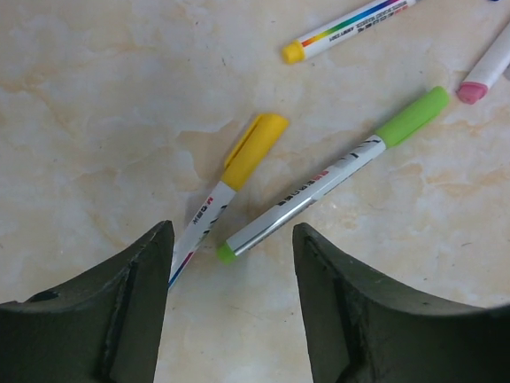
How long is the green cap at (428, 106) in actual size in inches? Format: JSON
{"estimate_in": 1.6}
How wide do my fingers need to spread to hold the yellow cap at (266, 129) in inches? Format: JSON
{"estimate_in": 0.6}
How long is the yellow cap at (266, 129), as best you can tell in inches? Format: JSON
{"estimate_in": 1.6}
